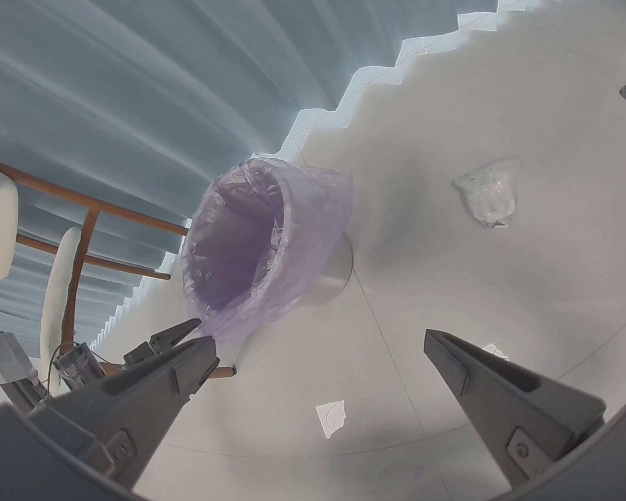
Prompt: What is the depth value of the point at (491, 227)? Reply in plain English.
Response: Measured from the camera, the point at (491, 227) is 32.1 cm away.

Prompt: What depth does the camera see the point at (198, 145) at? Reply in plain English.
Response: From the lens, the point at (198, 145) is about 53.4 cm away.

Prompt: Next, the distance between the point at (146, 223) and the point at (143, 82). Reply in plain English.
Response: The Euclidean distance from the point at (146, 223) to the point at (143, 82) measures 36.8 cm.

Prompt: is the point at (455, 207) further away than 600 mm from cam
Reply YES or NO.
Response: NO

